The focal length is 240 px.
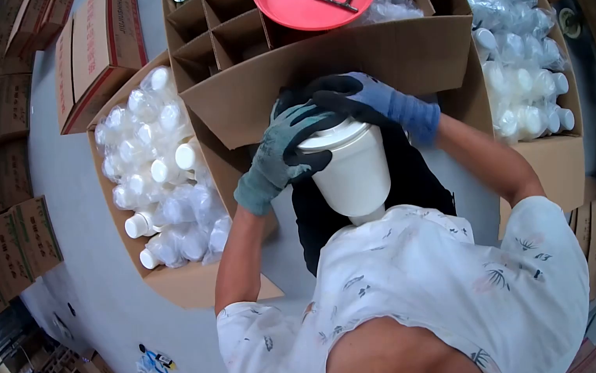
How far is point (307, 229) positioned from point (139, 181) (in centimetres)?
59.7

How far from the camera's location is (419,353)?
13.4cm

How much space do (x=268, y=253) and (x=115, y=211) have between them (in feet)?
2.168

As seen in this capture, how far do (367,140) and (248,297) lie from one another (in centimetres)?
29.2

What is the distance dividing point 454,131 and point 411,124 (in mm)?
59

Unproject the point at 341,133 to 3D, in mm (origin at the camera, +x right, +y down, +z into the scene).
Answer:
(53, -65, 289)

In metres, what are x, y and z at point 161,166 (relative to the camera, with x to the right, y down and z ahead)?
(-0.425, -0.064, 0.660)

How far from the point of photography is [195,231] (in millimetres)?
736

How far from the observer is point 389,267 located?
0.808ft

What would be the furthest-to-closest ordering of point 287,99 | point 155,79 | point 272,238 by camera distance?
point 272,238 > point 155,79 > point 287,99

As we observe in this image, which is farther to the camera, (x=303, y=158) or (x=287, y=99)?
(x=287, y=99)

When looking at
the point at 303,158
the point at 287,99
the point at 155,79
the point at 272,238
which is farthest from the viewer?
the point at 272,238

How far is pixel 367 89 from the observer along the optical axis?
260 mm

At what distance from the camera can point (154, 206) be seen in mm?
715

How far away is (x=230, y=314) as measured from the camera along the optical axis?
0.309m

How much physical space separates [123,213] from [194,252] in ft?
1.173

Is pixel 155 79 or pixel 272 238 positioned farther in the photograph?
pixel 272 238

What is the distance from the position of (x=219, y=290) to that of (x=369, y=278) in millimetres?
229

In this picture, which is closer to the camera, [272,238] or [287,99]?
[287,99]

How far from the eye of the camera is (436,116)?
0.787 feet

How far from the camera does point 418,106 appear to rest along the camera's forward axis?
0.248 meters

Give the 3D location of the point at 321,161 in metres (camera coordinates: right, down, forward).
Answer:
(0.026, -0.027, 0.262)

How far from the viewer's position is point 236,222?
0.337m
